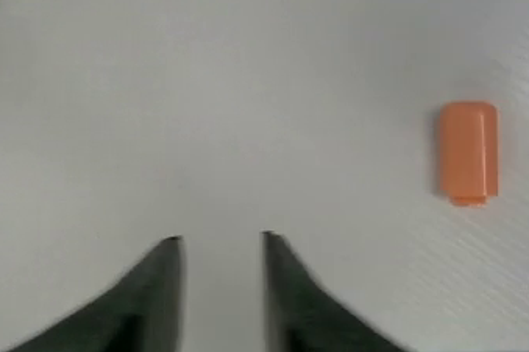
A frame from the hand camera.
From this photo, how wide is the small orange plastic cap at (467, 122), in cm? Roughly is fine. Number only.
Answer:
2
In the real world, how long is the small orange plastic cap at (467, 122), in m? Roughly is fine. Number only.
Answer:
0.04
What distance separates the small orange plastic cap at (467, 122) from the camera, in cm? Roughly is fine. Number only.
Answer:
25
